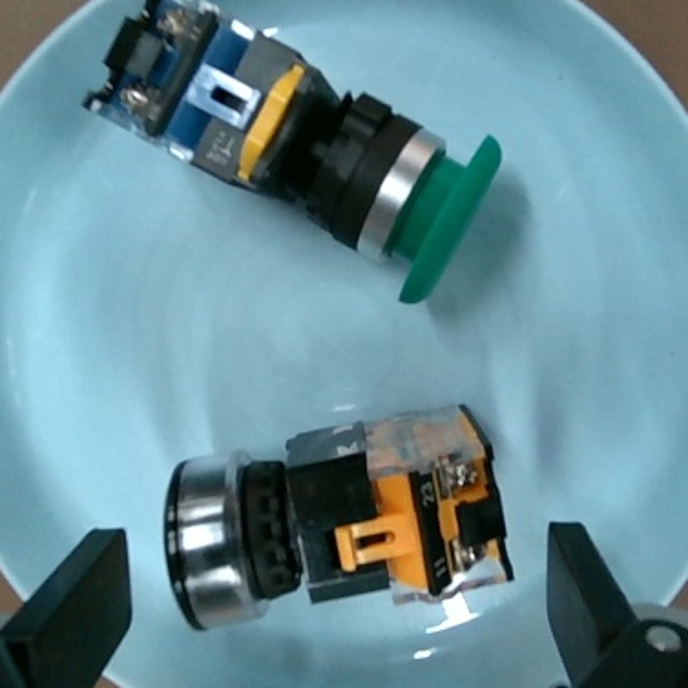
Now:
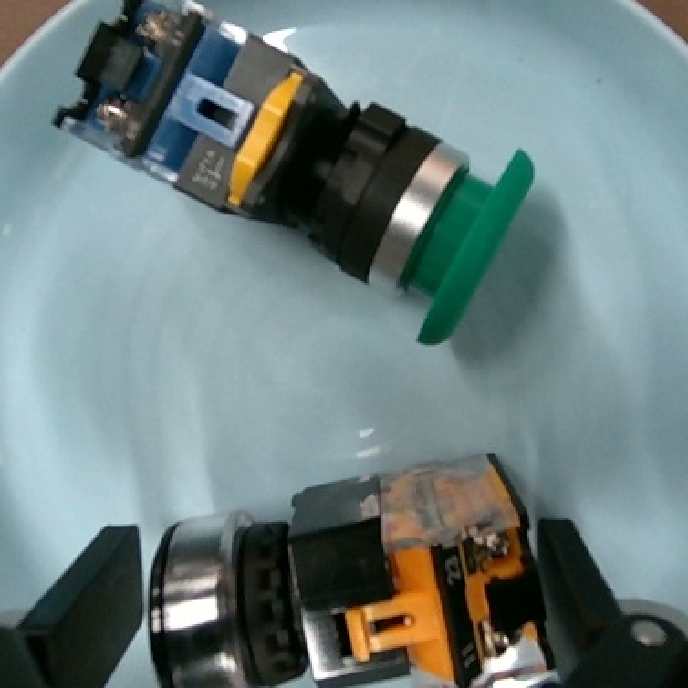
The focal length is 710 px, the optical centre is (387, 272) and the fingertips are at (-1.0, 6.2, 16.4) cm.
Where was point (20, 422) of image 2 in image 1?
[40, 374]
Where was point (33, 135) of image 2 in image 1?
[57, 117]
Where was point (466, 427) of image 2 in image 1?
[440, 380]
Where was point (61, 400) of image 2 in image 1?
[77, 354]
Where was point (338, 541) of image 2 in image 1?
[329, 471]
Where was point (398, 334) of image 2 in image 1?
[382, 295]
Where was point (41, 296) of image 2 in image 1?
[60, 262]
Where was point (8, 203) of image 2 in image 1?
[32, 177]
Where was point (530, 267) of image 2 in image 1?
[496, 238]
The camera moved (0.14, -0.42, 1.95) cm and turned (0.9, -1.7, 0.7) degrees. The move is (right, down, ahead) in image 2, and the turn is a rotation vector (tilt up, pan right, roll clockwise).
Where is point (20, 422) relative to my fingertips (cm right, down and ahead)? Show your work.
Match in image 1: (40, 374)
Lens distortion: small
Without the rotation = (40, 374) rotated by (-0.9, 1.7, -0.7) degrees = (66, 388)
Disparity in x = 66 - 20 = 46 px
Pixels from centre = 66 - 387 = -321 px
Depth = (focal length * move right - pixels from centre * move ahead) / disparity = (710 * 0.14 - (-321) * 1.95) / 46 = (99.4 - (-625.95)) / 46 = 725.35 / 46 = 15.8 cm
Right of the camera = (x - centre x) * depth / focal length = (20 - 387) * 15.8 / 710 = -8.2 cm
Down from the camera = (y - centre y) * depth / focal length = (422 - 272) * 15.8 / 710 = 3.3 cm
From the fingertips = (right, down, depth) - fingertips = (-8.2, 3.3, 15.8) - (-1.0, 6.2, 16.4) = (-7.2, -2.9, -0.6) cm
Between the fingers? no
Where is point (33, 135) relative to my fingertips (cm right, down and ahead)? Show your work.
Match in image 1: (57, 117)
Lens distortion: small
Without the rotation = (57, 117) rotated by (-0.9, 1.7, -0.7) degrees = (82, 134)
Disparity in x = 82 - 33 = 49 px
Pixels from centre = 82 - 387 = -305 px
Depth = (focal length * move right - pixels from centre * move ahead) / disparity = (710 * 0.14 - (-305) * 1.95) / 49 = (99.4 - (-594.75)) / 49 = 694.15 / 49 = 14.2 cm
Right of the camera = (x - centre x) * depth / focal length = (33 - 387) * 14.2 / 710 = -7.1 cm
Down from the camera = (y - centre y) * depth / focal length = (135 - 272) * 14.2 / 710 = -2.7 cm
From the fingertips = (right, down, depth) - fingertips = (-7.1, -2.7, 14.2) - (-1.0, 6.2, 16.4) = (-6.1, -8.9, -2.2) cm
Between the fingers? no
